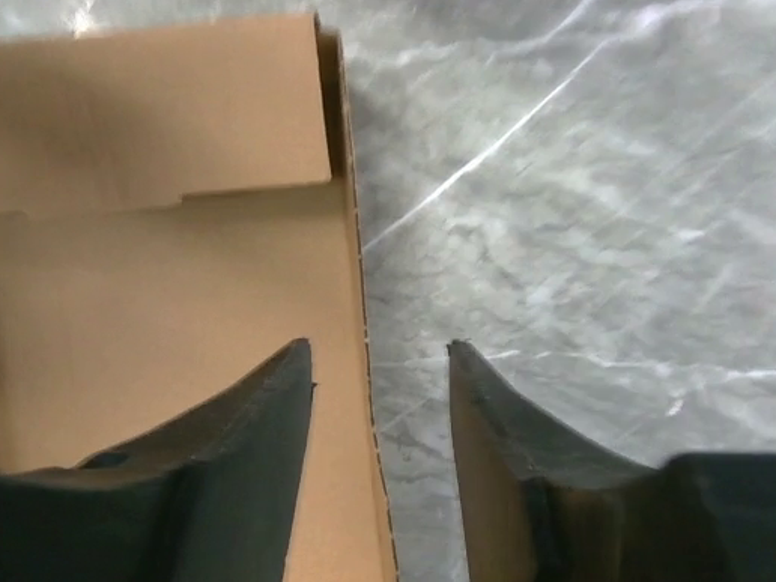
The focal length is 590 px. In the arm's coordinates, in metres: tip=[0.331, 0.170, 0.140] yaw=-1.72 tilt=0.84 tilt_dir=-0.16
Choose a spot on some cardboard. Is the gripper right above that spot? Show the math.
Cardboard: pixel (62, 185)
Where the gripper would land: (385, 310)
Error right in the picture: about -0.120 m
Error up in the picture: about 0.051 m
Picture right, in the arm's axes = (cos(yaw), sin(yaw)) = (cos(-1.72), sin(-1.72)) = (-0.149, -0.989)
Picture up, in the arm's axes = (-sin(yaw), cos(yaw)) = (0.989, -0.149)
Move = error right * picture right + error up * picture up = -0.120 * (-0.149, -0.989) + 0.051 * (0.989, -0.149) = (0.068, 0.111) m
Goal = tip + move = (0.331, 0.170) + (0.068, 0.111) = (0.399, 0.281) m
Distance to move = sqrt(0.068^2 + 0.111^2) = 0.130 m
Lined up (within 0.02 m)? 0.130 >= 0.02, so no
